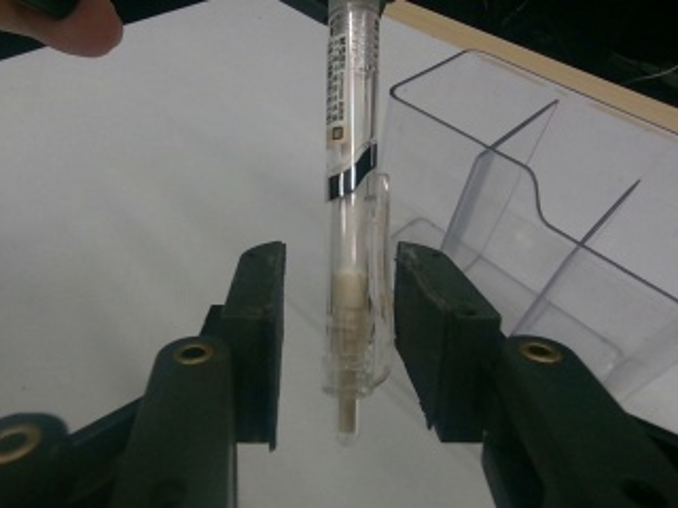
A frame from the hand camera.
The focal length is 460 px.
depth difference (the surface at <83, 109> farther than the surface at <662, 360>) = 16.6 centimeters
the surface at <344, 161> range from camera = 8.8 centimeters
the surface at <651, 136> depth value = 17.4 centimeters
